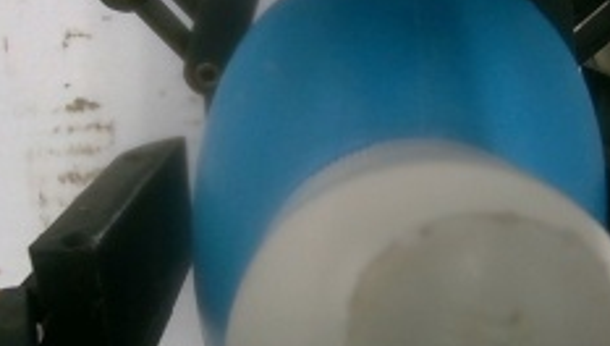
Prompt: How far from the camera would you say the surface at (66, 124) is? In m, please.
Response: 0.278 metres from the camera.

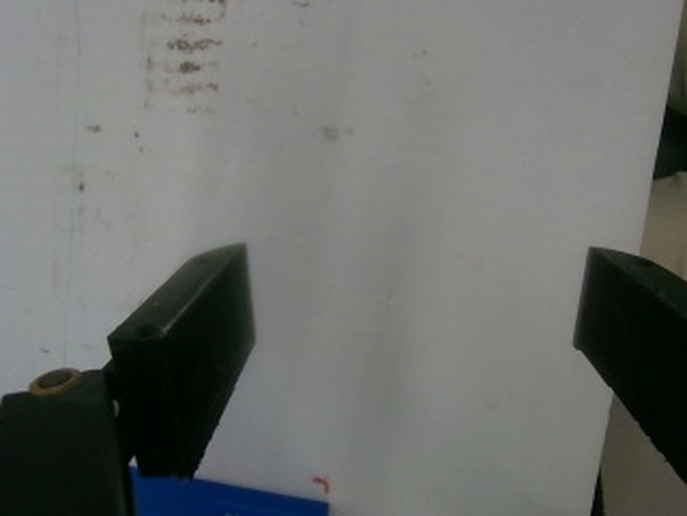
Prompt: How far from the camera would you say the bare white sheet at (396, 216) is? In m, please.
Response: 0.237 metres from the camera.

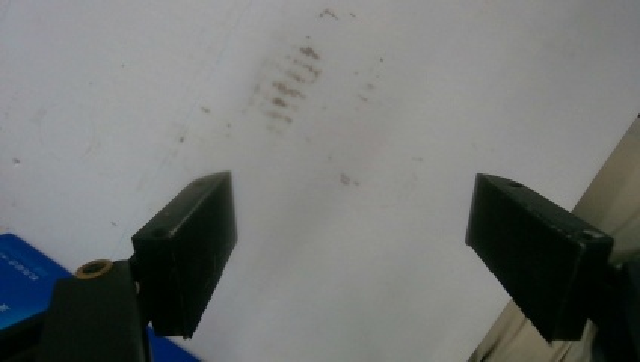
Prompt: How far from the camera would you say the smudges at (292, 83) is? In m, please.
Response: 0.259 metres from the camera.

